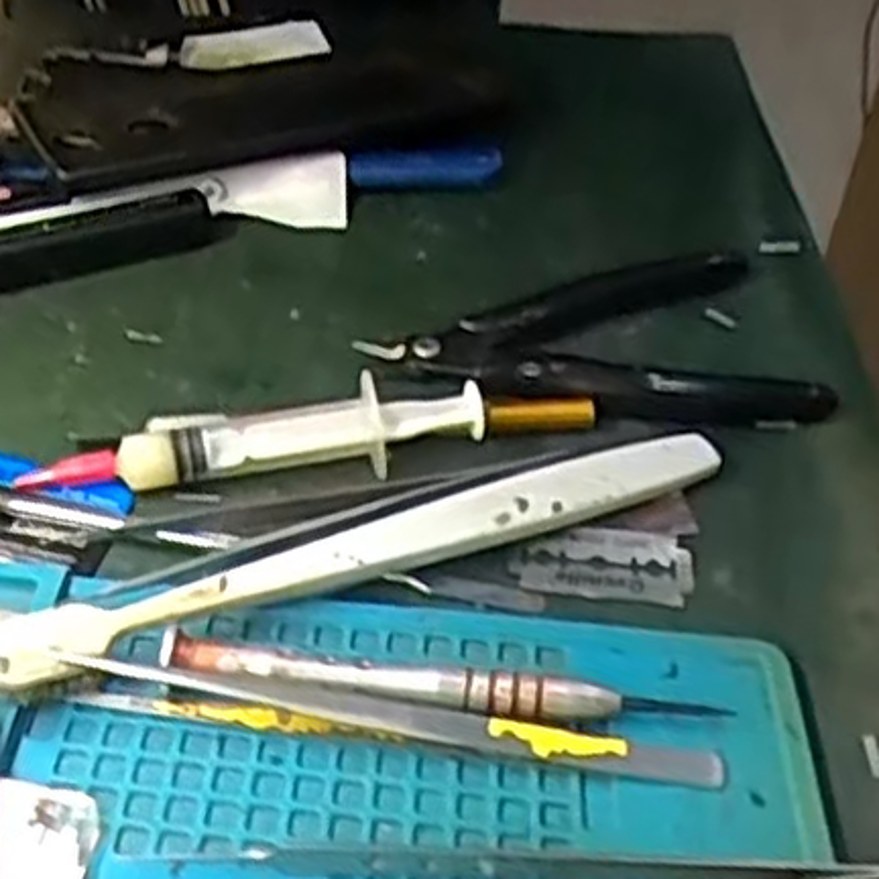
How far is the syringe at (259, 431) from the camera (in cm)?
33.3
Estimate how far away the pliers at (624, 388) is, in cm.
36.6
